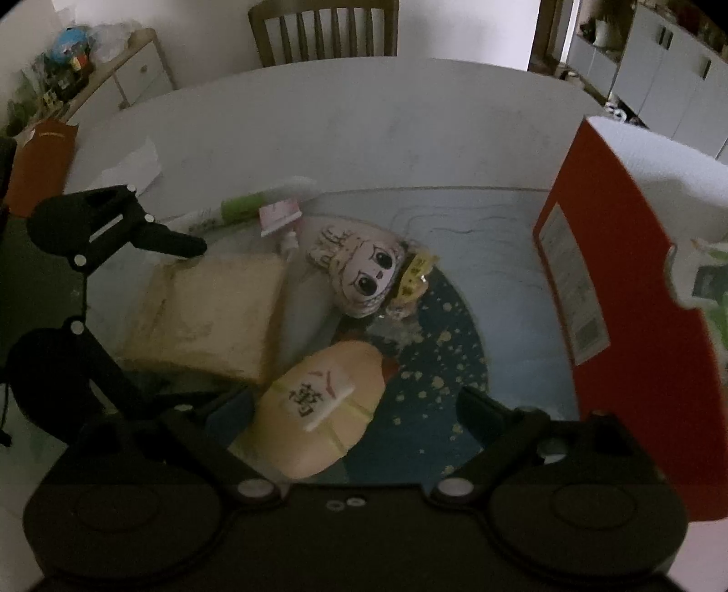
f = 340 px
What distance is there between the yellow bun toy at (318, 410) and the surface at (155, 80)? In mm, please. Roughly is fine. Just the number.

1178

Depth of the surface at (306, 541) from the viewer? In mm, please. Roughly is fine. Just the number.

43

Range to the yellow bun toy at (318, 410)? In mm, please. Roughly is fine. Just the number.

136

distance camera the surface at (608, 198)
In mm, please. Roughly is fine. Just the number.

132

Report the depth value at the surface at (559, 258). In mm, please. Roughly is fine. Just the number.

192

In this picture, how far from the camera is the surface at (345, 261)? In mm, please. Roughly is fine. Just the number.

192

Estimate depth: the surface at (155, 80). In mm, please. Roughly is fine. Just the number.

753

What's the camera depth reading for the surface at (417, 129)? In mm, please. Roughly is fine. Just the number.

294

